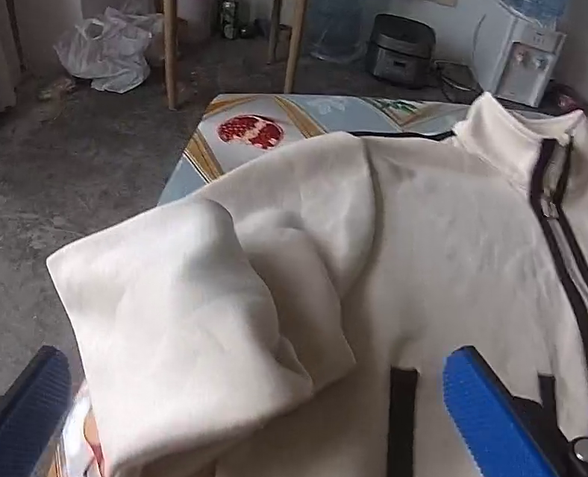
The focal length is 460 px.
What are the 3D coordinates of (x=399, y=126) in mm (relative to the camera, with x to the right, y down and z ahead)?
(112, -117, 464)

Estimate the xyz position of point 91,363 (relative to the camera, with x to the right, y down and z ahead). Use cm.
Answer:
(-10.5, 6.7, 21.8)

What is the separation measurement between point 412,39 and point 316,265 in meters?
1.419

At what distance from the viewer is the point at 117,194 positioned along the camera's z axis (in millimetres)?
1001

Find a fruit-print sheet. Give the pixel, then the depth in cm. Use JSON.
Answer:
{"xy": [252, 132], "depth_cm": 42.7}

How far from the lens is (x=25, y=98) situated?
4.055 feet

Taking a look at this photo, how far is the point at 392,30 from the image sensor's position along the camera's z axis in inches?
58.57

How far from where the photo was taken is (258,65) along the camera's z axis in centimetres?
153.2

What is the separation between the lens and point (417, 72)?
4.952ft

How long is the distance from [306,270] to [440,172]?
8.10 inches

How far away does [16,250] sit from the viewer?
0.846 meters

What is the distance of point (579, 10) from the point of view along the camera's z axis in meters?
1.511

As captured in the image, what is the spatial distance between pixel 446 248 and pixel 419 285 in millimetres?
51

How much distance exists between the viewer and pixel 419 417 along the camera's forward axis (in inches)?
9.62

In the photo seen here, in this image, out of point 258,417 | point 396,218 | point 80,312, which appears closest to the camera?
point 258,417

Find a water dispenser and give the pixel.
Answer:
(534,31)

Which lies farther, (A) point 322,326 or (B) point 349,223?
(B) point 349,223

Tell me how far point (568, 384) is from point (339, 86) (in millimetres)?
1396

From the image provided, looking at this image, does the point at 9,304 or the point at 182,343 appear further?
the point at 9,304
